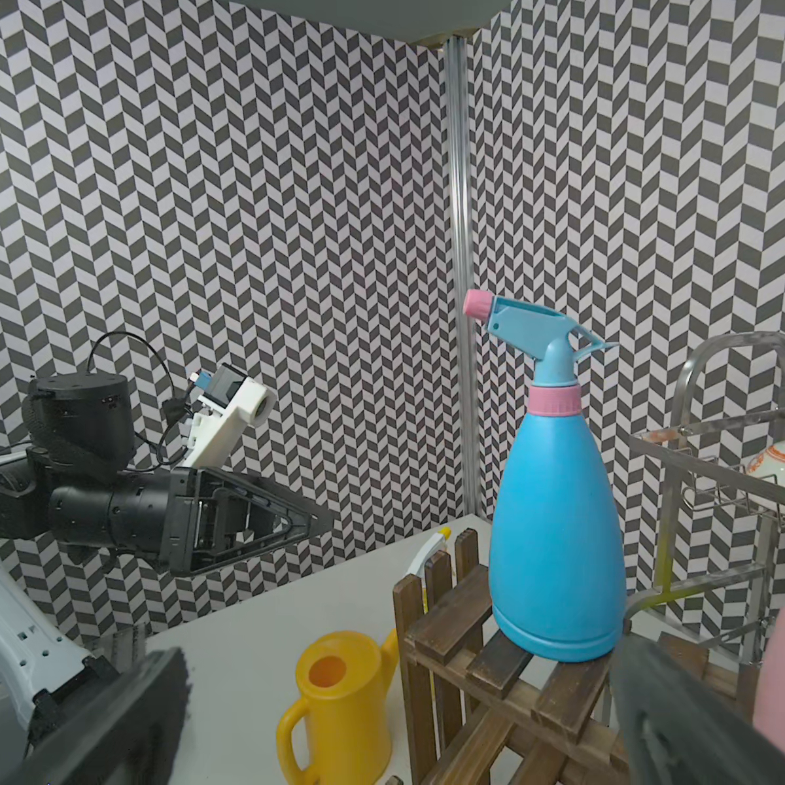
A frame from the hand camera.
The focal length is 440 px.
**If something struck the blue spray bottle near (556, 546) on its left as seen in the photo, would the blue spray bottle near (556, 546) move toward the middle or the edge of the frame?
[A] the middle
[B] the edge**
[B] the edge

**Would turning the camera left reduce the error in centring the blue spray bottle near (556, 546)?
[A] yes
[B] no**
[B] no

